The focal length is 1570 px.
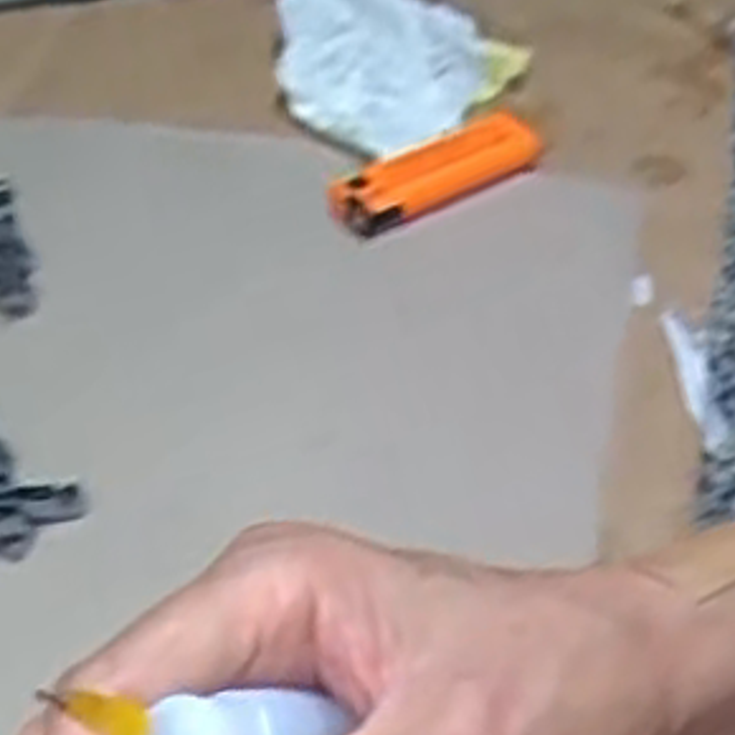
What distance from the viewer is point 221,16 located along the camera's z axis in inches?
27.34

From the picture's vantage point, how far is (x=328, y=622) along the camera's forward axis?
0.883 ft

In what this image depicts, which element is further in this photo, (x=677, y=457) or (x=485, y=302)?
(x=485, y=302)

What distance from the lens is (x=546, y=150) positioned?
589 mm

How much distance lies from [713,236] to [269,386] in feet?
0.567

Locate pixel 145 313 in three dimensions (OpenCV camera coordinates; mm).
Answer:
(-74, -18, 539)

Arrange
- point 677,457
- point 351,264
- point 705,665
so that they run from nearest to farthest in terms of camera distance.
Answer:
point 705,665 < point 677,457 < point 351,264

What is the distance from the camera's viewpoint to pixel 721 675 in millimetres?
308

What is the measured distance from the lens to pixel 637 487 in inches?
18.71

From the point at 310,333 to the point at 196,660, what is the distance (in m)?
0.293

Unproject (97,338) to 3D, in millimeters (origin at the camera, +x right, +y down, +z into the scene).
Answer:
(-88, -9, 527)

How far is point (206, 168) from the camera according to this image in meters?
0.567

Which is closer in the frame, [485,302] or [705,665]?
[705,665]

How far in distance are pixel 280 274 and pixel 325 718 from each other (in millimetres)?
299

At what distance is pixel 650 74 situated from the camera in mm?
636

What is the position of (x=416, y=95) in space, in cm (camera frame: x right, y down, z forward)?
(1.9, -10.2, 61.4)

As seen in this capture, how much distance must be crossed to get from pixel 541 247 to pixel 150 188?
0.138m

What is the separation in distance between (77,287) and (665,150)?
226 millimetres

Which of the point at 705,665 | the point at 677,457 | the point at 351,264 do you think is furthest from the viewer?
the point at 351,264

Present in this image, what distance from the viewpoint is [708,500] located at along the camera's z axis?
47.8cm

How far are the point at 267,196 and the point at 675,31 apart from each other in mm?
204

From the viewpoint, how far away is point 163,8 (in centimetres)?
68.4
